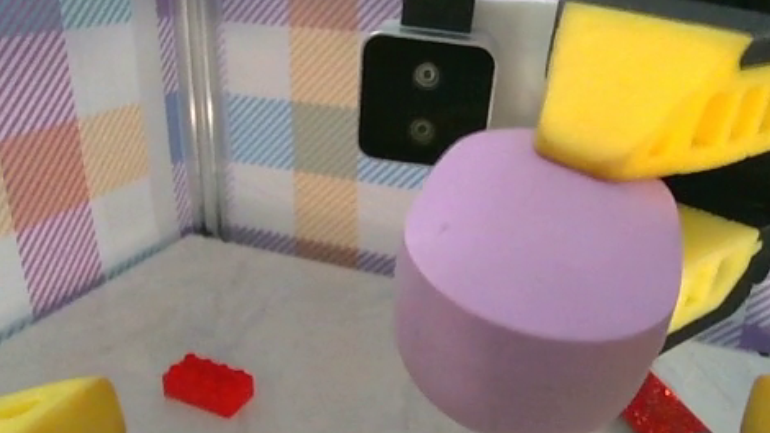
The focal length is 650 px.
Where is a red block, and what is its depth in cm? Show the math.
Pixel: (208, 384)
Edges: (166, 371), (251, 400)
Span in the image = sqrt((251 - 166)**2 + (400 - 371)**2) = 90 px
True span ~ 7.1 cm
Distance from the camera = focal length * true span / span in the image = 650 * 7.1 / 90 = 51.3 cm
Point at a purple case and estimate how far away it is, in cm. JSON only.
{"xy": [534, 300], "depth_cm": 8.0}
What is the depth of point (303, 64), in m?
0.752
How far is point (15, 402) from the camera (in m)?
0.082
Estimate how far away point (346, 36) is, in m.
0.724
